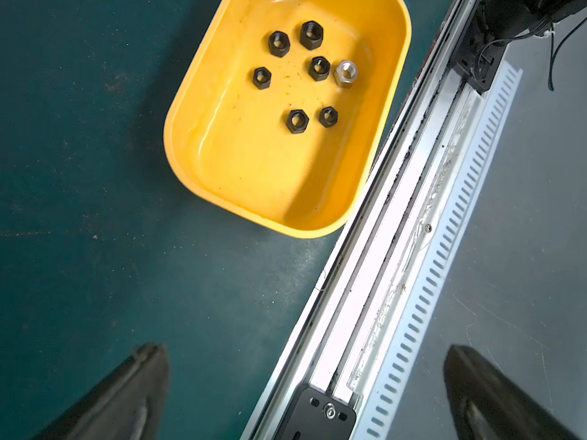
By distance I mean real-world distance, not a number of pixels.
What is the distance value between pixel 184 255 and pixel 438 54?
0.383 m

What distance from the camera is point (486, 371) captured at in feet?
0.271

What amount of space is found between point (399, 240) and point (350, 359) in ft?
0.435

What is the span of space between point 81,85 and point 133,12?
8.0cm

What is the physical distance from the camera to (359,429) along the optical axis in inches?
11.86

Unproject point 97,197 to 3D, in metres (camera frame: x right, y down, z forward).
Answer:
(-0.165, -0.019, 0.259)

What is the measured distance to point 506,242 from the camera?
15.29 inches

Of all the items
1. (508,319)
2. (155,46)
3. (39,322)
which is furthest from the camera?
(508,319)

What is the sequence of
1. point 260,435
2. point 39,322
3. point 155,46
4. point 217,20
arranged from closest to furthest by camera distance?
point 217,20
point 39,322
point 155,46
point 260,435

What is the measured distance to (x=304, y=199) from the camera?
0.305 m

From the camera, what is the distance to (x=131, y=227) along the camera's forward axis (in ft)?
0.870

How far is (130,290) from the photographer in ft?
0.870

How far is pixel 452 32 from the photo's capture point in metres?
0.375

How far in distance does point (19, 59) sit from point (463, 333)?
514 millimetres

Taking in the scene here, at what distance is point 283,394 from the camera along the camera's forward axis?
0.992ft

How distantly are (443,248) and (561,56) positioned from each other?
379mm

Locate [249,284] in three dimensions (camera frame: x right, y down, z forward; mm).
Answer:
(-41, 57, 294)

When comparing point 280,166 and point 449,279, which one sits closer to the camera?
point 280,166

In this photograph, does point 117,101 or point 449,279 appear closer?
point 117,101

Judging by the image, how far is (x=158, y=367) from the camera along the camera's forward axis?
9.5cm

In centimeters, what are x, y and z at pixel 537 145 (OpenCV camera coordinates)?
(35.9, -10.3, 41.2)

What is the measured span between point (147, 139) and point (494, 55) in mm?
451

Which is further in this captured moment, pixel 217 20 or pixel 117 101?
pixel 117 101
